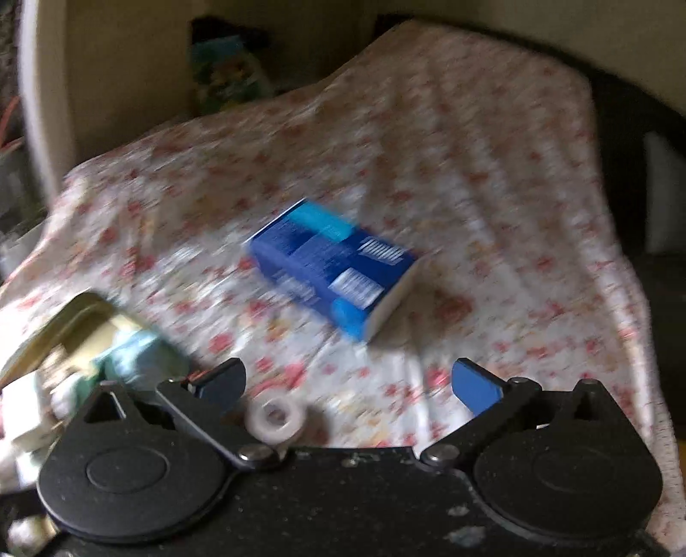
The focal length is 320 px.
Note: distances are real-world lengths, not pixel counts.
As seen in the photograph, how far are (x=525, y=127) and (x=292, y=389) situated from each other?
0.79 m

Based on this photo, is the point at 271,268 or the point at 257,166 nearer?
the point at 271,268

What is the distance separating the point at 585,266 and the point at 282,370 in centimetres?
51.0

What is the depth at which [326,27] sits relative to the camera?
2.955ft

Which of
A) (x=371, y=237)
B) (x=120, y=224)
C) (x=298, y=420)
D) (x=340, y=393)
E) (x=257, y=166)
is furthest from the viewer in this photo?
(x=257, y=166)

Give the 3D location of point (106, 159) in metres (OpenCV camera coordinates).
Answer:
(-0.412, -0.209, 0.392)

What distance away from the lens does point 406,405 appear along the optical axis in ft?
0.89

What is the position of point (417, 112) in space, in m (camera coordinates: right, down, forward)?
(0.155, -0.402, 0.669)

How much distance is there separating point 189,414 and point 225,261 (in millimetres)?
338

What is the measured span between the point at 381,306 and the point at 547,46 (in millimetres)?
1143

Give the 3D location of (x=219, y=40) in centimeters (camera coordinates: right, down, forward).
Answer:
(-37.6, -69.0, 65.9)

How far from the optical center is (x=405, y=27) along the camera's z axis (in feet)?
2.59

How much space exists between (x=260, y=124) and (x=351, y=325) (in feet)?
1.61

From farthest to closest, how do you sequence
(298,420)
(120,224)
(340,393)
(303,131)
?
1. (303,131)
2. (120,224)
3. (340,393)
4. (298,420)

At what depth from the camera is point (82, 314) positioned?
0.953 ft

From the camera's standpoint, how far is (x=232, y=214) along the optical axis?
43.7 centimetres

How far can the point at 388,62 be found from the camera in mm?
722

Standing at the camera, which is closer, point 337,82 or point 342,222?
point 342,222

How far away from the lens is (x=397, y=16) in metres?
0.89

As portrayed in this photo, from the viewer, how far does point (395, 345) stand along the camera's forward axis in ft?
1.02

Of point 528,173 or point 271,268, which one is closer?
point 271,268

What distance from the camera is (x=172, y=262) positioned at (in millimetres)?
371

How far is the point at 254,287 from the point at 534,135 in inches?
28.76
